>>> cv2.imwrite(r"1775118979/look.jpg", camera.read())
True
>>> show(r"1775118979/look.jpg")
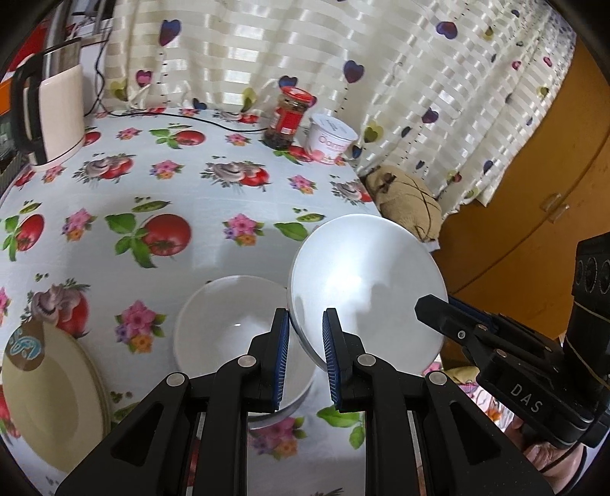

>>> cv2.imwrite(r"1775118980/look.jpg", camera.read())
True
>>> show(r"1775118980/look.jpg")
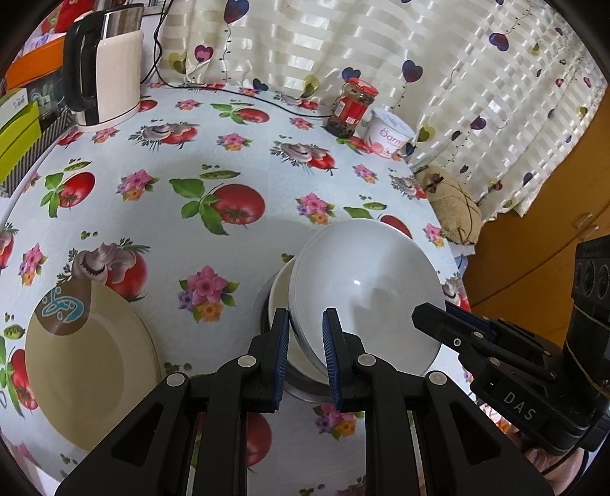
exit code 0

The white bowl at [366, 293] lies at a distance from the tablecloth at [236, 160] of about 0.261 m.
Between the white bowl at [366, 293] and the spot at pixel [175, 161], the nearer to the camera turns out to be the white bowl at [366, 293].
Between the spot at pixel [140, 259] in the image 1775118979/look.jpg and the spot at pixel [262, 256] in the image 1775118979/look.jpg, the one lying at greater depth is the spot at pixel [262, 256] in the image 1775118979/look.jpg.
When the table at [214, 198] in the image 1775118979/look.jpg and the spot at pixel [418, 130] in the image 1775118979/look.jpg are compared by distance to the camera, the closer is the table at [214, 198] in the image 1775118979/look.jpg.
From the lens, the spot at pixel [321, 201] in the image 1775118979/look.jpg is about 0.408 m away.
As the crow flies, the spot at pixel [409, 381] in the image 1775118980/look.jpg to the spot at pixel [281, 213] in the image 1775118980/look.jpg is 0.248 m.
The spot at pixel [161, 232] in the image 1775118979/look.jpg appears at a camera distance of 0.252 m.
